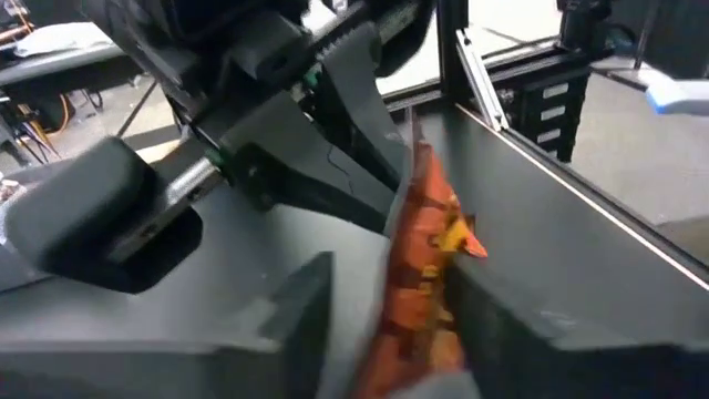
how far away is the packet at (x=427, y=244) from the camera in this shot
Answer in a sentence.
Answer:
The packet at (x=427, y=244) sits 4.0 inches from the camera.
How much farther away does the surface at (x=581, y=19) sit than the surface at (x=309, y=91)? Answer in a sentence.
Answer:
Subtracting the depth of the surface at (x=309, y=91) from that of the surface at (x=581, y=19) gives 16.0 inches.
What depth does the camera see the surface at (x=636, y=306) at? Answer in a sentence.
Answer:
The surface at (x=636, y=306) sits 10.0 inches from the camera.
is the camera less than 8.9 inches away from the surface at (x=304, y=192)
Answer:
yes
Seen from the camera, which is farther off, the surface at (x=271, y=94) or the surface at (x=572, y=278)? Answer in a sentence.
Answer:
Of the surface at (x=271, y=94) and the surface at (x=572, y=278), the camera is farther from the surface at (x=572, y=278).
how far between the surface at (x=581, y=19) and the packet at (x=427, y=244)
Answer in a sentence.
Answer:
As the crow flies, the surface at (x=581, y=19) to the packet at (x=427, y=244) is 24.7 inches.
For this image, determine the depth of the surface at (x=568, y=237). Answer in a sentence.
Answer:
In camera coordinates, the surface at (x=568, y=237) has a depth of 12.3 inches.
